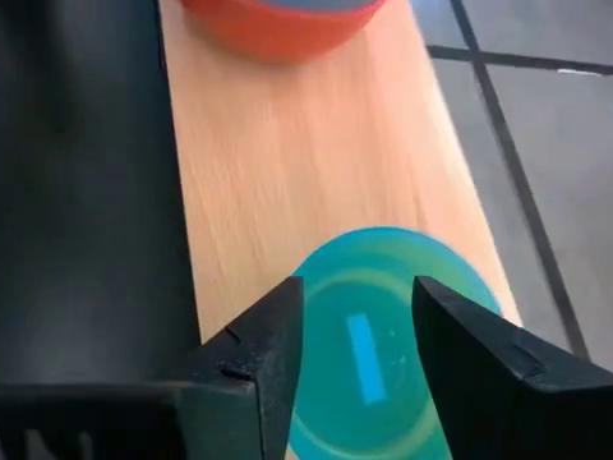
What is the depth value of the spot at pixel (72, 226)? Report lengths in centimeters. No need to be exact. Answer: 22 cm
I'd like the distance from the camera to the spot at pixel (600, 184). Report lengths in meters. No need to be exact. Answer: 1.85 m
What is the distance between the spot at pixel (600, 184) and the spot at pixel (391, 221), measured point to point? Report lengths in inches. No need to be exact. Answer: 82 in
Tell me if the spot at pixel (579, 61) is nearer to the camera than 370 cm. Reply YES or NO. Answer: YES
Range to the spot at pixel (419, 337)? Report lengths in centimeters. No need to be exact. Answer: 10 cm
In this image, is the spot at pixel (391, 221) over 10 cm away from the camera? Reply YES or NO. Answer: YES
